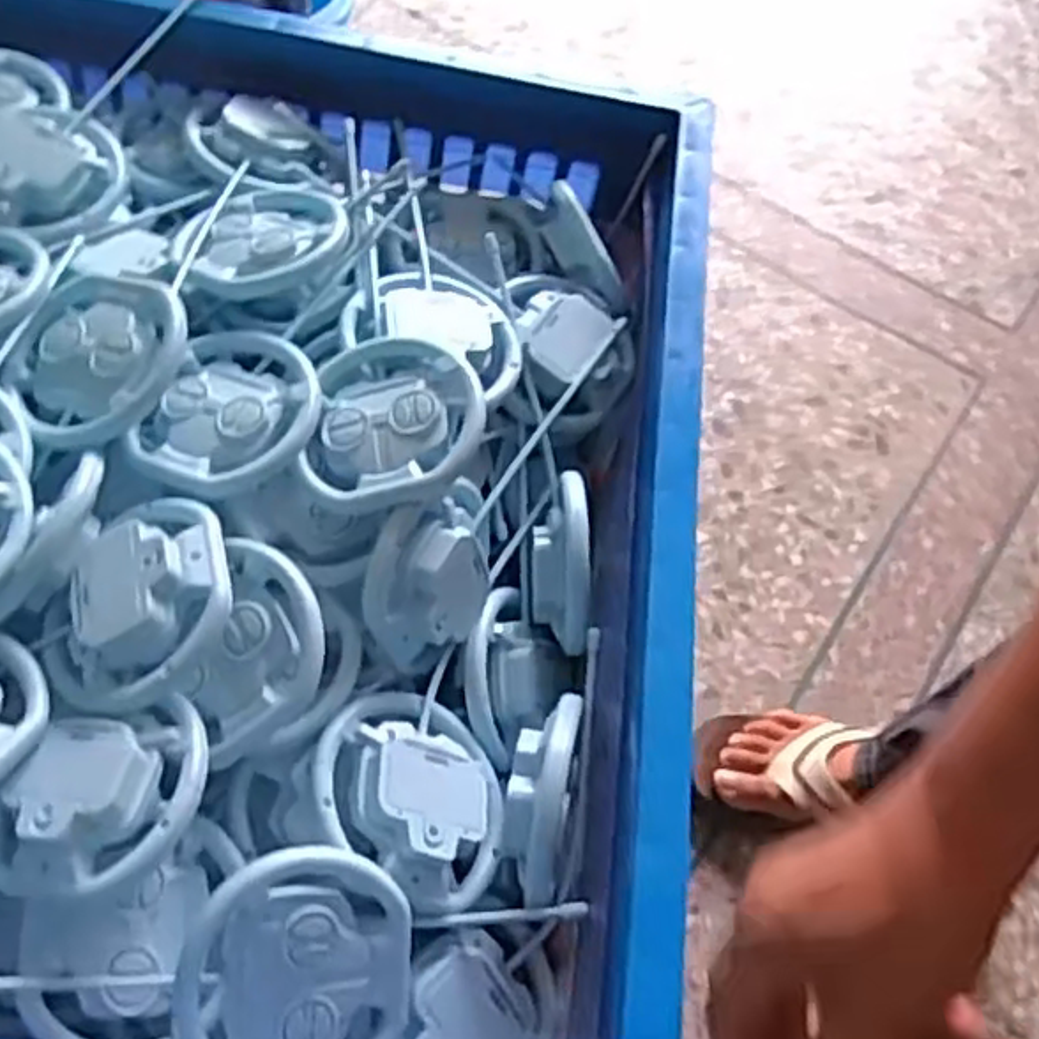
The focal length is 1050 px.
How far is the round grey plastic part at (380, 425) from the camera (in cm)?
58.2
